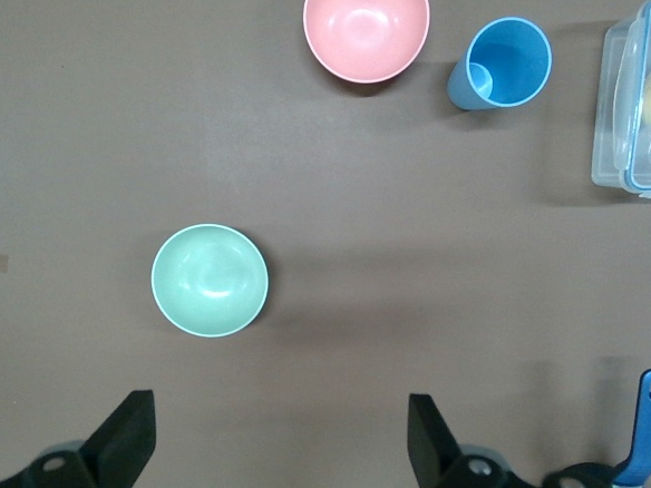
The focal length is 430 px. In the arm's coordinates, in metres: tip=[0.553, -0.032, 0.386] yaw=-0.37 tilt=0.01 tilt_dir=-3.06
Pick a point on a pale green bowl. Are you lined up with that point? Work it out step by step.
Pale green bowl: at (211, 280)
Where the gripper would land: (304, 256)
Offset right in the image ≈ -0.119 m
Offset up in the image ≈ -0.028 m
Image right, in the arm's axes = (cos(yaw), sin(yaw)) = (cos(-0.37), sin(-0.37)) = (0.932, -0.362)
Image up, in the arm's axes = (-sin(yaw), cos(yaw)) = (0.362, 0.932)
Move = offset right × image right + offset up × image up = -0.119 × (0.932, -0.362) + (-0.028) × (0.362, 0.932) = (-0.121, 0.017) m
New position = tip + move = (0.553, -0.032) + (-0.121, 0.017) = (0.432, -0.015) m
Distance to move = √((-0.121)² + 0.017²) = 0.122 m
Lined up (within 0.02 m)? 0.122 ≥ 0.02, so no
